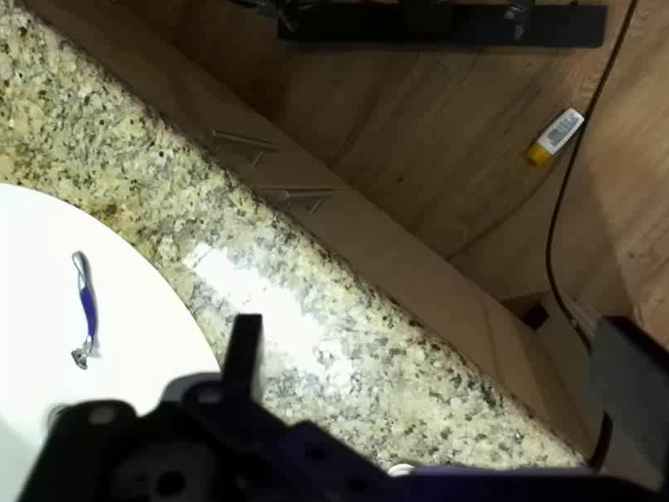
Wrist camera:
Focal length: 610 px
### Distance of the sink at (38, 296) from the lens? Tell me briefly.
2 ft.

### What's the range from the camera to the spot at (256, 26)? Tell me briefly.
5 ft from the camera.

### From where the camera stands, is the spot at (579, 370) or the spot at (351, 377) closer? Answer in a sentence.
It looks like the spot at (351, 377) is nearer.

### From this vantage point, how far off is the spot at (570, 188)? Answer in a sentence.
I'd say 4 ft.

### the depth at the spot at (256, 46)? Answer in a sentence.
The camera is 5 ft from the spot at (256, 46).

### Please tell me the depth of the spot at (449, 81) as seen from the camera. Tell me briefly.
Estimated at 4 ft.

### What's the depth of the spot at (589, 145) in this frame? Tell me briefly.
Around 4 ft.

